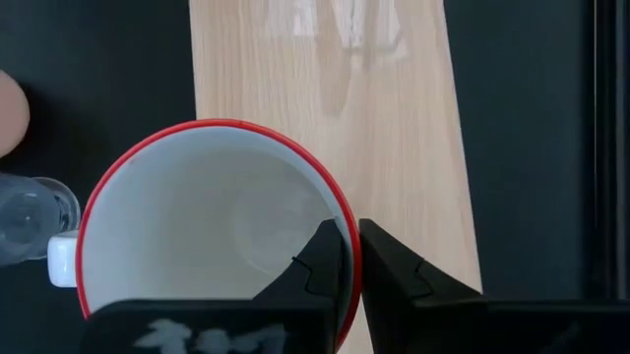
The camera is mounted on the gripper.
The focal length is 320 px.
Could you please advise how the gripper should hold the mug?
Grip the rim gently but firmly, keeping it level
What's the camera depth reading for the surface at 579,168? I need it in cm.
29.6
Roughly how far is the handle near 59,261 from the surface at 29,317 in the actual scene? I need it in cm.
21.5
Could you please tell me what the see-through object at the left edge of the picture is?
A clear glass or cup
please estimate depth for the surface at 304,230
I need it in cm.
14.0
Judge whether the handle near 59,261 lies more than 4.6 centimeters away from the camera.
yes
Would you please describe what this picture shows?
A black gripper is at the rim of a white mug with a red edge, above a light wooden board on a dark surface, with a clear glass object and a pinkish rounded object at the left.
